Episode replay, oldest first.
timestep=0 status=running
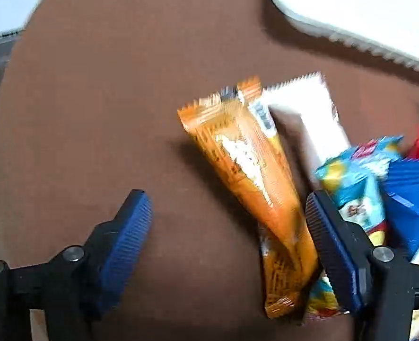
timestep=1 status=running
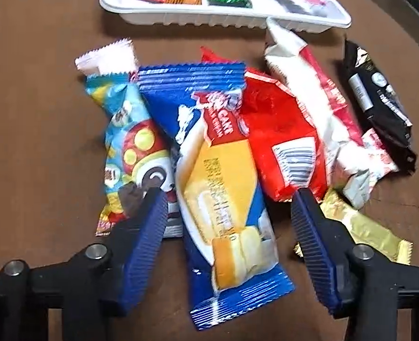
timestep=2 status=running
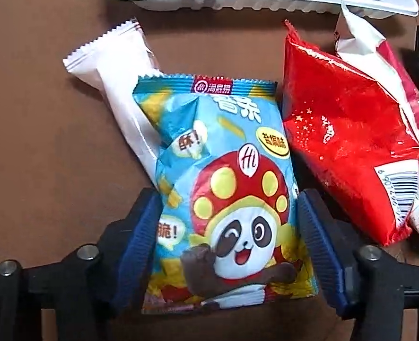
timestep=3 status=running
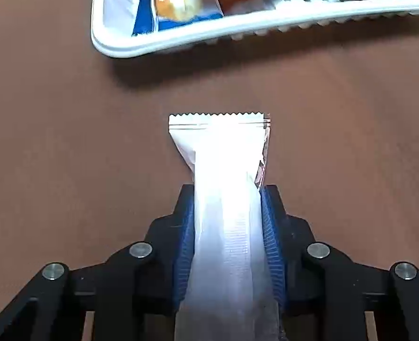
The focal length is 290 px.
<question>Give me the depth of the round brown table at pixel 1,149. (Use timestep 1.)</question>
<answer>The distance from the camera to the round brown table at pixel 1,149 is 19.0 cm.</answer>
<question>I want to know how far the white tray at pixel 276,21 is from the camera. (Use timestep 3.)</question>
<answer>The white tray at pixel 276,21 appears at a camera distance of 16.0 cm.</answer>
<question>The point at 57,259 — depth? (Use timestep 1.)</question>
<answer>The point at 57,259 is at a depth of 16.5 cm.</answer>
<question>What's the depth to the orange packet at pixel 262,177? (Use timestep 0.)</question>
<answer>From the lens, the orange packet at pixel 262,177 is about 15.4 cm away.</answer>
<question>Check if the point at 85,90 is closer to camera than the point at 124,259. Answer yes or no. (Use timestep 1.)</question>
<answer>No.</answer>
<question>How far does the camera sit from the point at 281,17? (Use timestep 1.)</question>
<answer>The point at 281,17 appears at a camera distance of 28.6 cm.</answer>
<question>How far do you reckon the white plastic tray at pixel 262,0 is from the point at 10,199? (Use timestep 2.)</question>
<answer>The distance from the white plastic tray at pixel 262,0 to the point at 10,199 is 19.9 cm.</answer>
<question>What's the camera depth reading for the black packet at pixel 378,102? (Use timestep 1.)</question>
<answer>Along the camera's viewing axis, the black packet at pixel 378,102 is 24.4 cm out.</answer>
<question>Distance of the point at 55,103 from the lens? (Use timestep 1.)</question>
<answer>The z-distance from the camera to the point at 55,103 is 22.1 cm.</answer>
